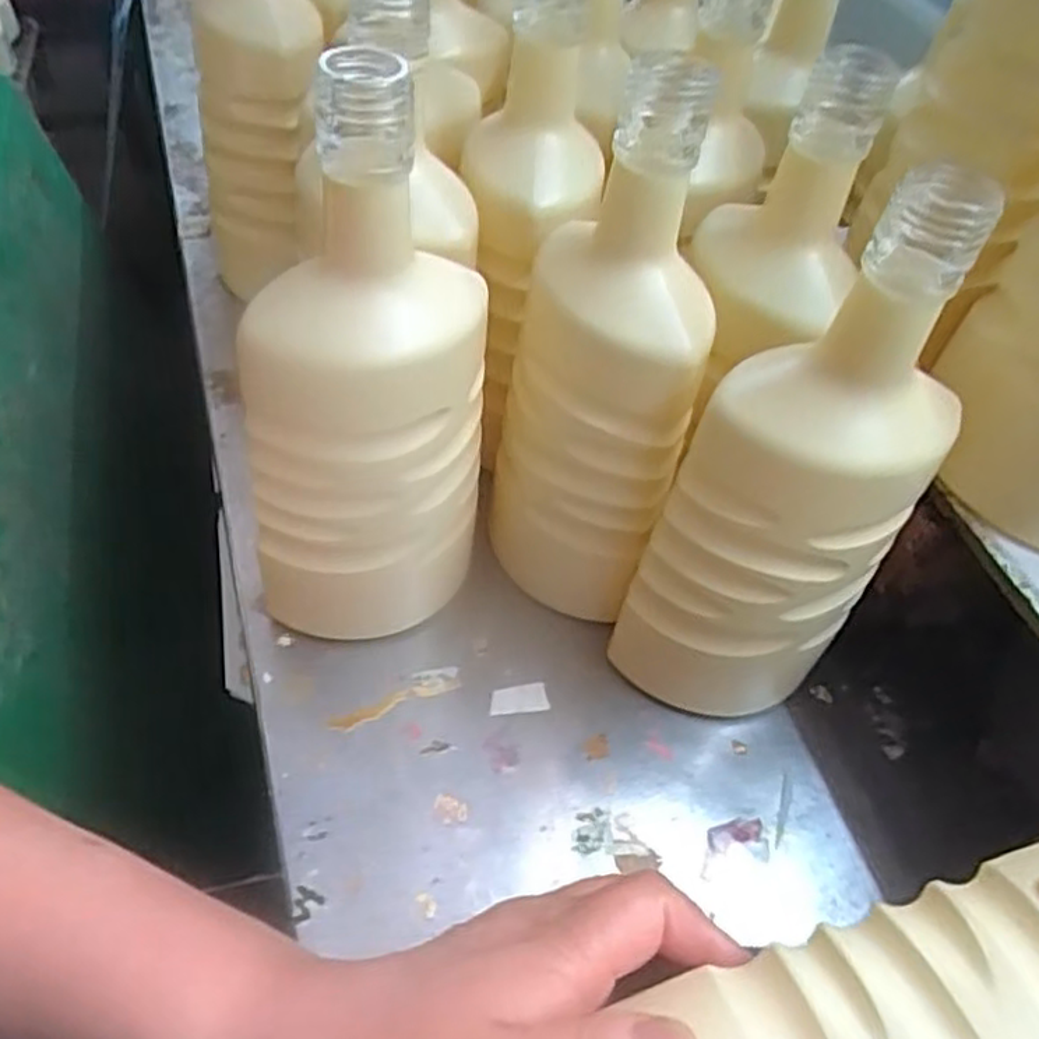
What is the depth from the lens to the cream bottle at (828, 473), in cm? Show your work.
Edge pixels: (979, 172), (660, 701)
Actual size across the view: about 24.3 cm
Size in pixels = sqrt((979 - 660)^2 + (701 - 172)^2) = 618 px
Focal length: about 870 px
Depth = focal length * actual size / size in pixels = 870 * 24.3 / 618 = 34.2 cm
